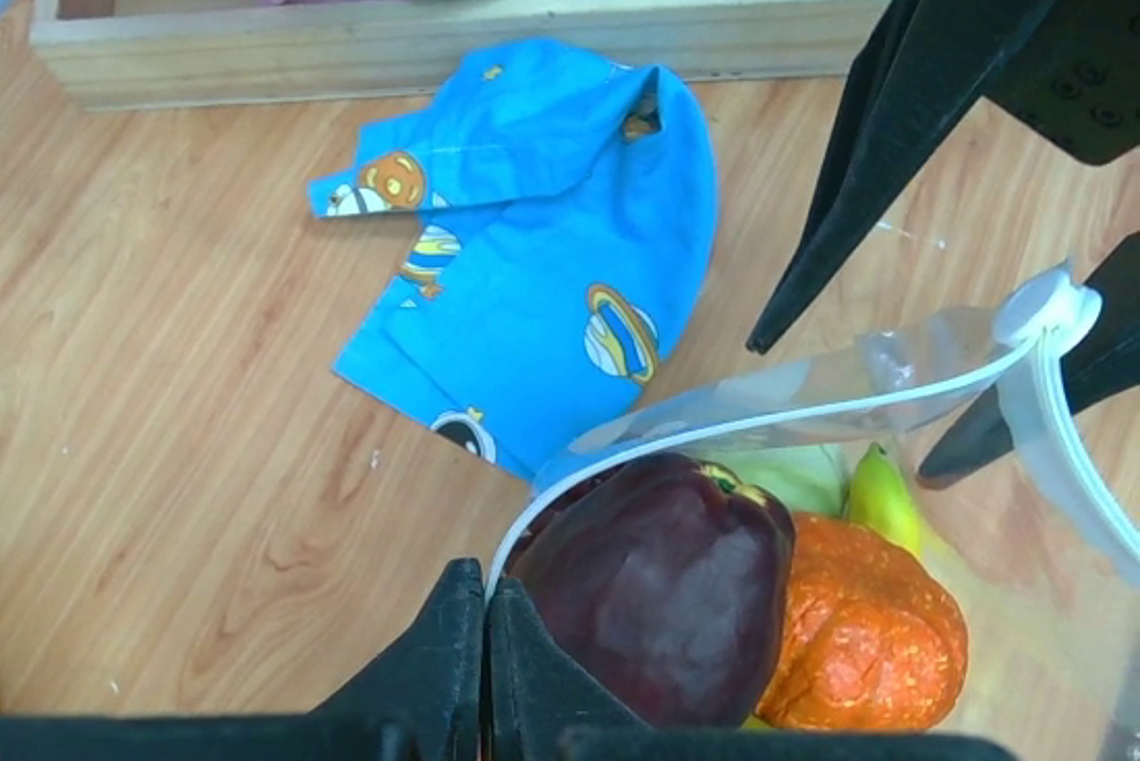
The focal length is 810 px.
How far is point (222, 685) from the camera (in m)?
0.382
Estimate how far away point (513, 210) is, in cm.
42.0
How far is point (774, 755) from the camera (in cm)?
3.4
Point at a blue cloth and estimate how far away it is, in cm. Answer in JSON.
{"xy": [556, 168], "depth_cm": 38.4}
